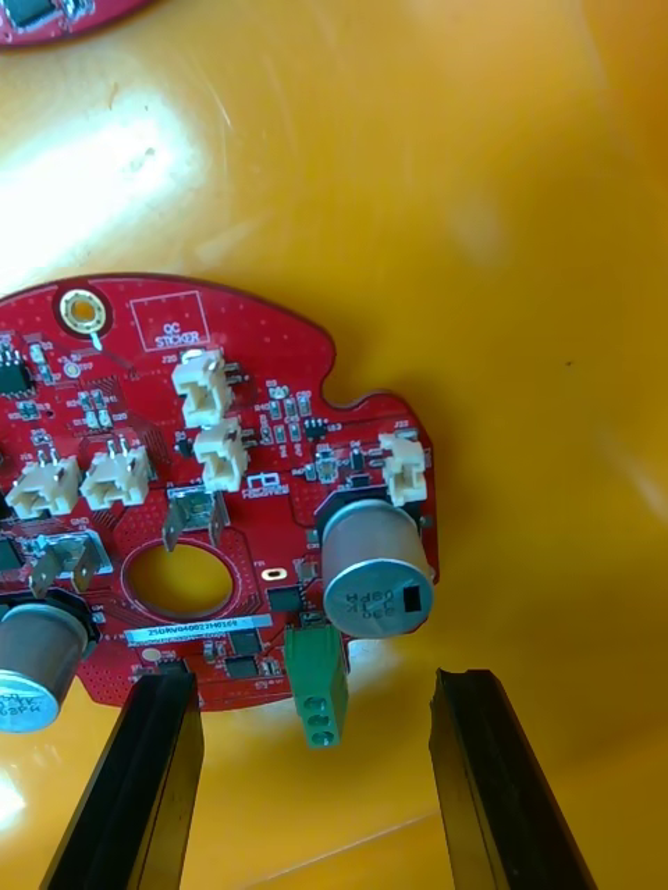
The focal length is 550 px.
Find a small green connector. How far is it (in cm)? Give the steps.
Pixel: (319, 673)
Edge pixels: (310, 624), (330, 746)
Apparent size = √((330 − 310)² + (746 − 624)²) = 124 px
Actual size ≈ 2.1 cm
Distance = focal length × actual size / apparent size = 550 × 2.1 / 124 = 9.3 cm
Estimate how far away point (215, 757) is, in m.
0.123
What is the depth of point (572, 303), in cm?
8.8
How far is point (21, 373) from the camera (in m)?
0.076
